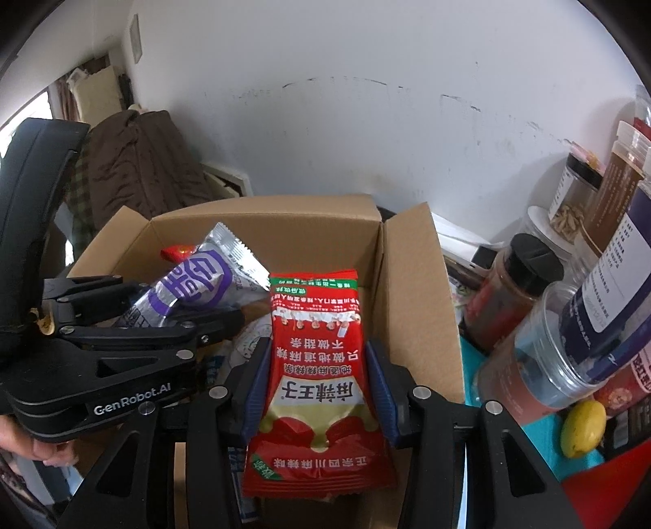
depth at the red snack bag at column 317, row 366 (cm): 10.9
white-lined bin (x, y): Not visible.
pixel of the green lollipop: Not in the image.
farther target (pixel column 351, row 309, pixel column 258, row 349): pixel column 351, row 309
